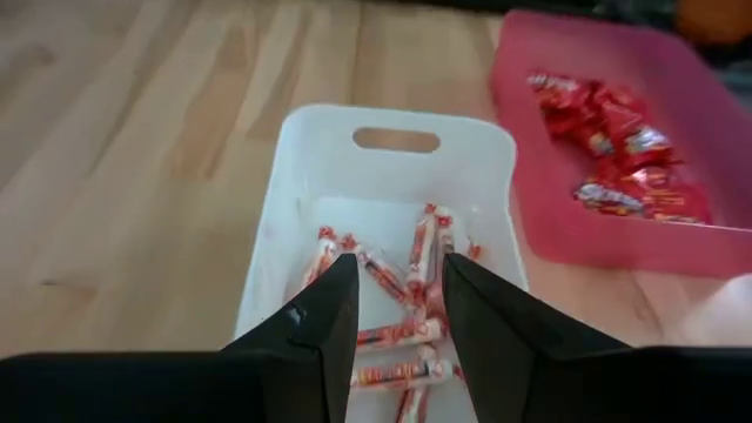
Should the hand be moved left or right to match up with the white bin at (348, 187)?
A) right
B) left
B)
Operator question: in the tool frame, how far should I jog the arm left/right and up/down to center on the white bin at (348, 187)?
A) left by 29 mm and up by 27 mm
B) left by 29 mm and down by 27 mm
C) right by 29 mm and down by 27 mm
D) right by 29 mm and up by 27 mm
B)
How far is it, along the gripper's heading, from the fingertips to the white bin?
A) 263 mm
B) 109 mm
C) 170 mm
C)
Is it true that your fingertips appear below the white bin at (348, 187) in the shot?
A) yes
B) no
A)
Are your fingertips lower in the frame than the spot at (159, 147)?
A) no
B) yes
B)
